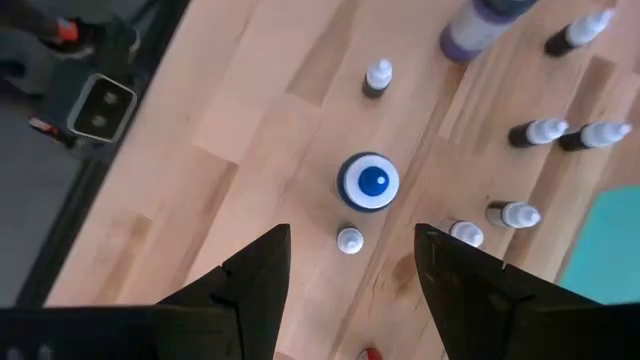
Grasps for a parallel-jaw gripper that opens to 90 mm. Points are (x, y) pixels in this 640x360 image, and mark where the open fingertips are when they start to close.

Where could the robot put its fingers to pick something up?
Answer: [[515, 153], [542, 117]]

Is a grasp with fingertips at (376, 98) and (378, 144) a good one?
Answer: No

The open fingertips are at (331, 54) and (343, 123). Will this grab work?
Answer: No

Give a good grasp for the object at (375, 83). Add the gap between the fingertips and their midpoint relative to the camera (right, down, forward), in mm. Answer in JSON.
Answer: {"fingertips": [[372, 117], [380, 52]], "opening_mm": 50, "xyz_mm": [39, -73, 245]}

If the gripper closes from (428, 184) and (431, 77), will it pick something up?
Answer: No

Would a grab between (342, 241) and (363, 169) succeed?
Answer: No

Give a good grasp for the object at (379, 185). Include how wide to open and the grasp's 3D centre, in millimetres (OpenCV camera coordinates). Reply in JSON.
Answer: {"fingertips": [[353, 137], [374, 229]], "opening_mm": 54, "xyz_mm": [23, 1, 188]}

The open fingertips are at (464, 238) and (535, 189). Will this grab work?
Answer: No

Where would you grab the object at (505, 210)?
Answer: [[476, 182], [532, 242]]

